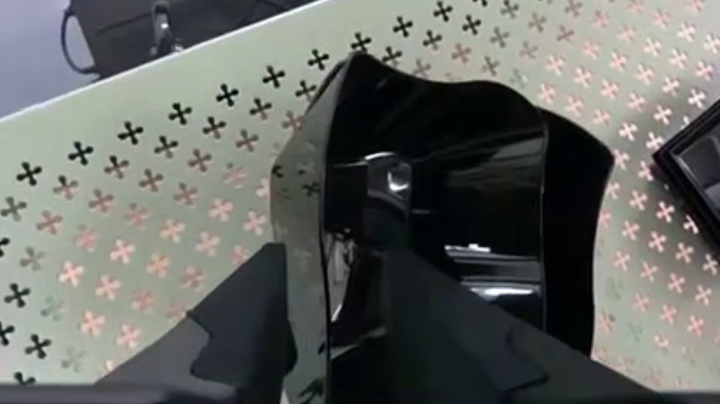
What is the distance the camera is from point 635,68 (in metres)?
0.216

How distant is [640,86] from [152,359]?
20.7 cm

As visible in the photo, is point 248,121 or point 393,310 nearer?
point 393,310

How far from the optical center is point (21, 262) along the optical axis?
157 mm

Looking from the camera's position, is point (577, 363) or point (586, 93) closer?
point (577, 363)

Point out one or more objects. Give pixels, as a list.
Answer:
- leaf-like black mini plate (464, 190)

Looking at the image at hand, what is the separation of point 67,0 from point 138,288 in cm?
116.3

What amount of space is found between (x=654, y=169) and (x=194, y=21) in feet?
1.982

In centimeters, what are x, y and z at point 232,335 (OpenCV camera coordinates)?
(-1.5, 1.6, 6.8)

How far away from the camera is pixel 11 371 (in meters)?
0.154

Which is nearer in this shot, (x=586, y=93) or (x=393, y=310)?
(x=393, y=310)

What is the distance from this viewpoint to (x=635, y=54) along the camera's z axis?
216mm

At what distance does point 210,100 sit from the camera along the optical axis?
17.4 cm

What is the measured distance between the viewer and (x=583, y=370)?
6.7 centimetres

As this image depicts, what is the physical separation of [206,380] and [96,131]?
131mm

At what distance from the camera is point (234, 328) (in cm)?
6.9

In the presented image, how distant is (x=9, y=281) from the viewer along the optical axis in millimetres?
156

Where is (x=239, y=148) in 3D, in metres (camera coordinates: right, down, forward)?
(-0.038, -0.017, 0.176)
